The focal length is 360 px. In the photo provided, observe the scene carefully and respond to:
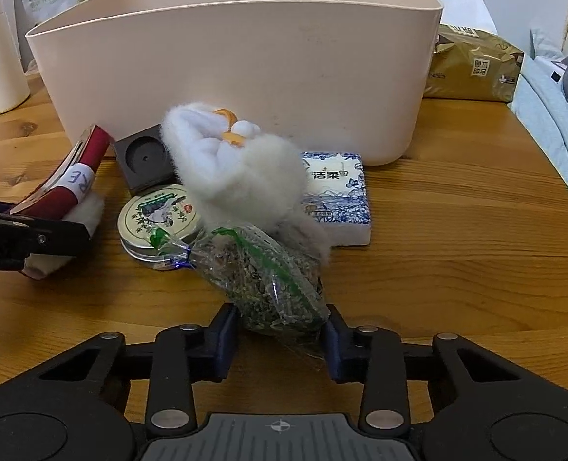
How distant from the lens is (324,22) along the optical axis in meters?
0.163

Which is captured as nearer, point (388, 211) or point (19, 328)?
point (19, 328)

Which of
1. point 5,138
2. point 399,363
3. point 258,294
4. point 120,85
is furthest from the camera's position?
point 5,138

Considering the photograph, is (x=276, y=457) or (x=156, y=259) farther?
(x=156, y=259)

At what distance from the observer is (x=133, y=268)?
0.637 feet

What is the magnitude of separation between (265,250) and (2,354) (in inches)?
6.61

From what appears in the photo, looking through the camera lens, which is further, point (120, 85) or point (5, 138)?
point (5, 138)

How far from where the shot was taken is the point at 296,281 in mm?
120

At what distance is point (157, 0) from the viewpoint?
0.322 m

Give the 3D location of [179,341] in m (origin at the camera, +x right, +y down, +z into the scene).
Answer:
(-0.027, 0.029, 0.088)

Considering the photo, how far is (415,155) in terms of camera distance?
0.265m

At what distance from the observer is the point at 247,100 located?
20.5cm

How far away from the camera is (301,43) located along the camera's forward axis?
173 mm

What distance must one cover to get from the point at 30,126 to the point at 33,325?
0.280 metres

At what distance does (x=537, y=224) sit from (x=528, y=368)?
115 millimetres

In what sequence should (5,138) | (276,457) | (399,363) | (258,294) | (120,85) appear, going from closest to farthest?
(276,457), (399,363), (258,294), (120,85), (5,138)

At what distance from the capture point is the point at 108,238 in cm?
21.1

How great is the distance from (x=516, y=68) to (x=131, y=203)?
0.391 meters

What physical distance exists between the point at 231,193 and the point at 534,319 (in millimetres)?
174

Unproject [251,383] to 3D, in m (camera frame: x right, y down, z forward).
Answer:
(-0.014, 0.068, 0.150)

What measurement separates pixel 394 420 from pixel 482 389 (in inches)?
0.83

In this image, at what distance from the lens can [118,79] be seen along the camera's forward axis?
0.198 meters

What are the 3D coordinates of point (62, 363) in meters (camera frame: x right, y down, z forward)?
(-0.054, 0.032, 0.073)
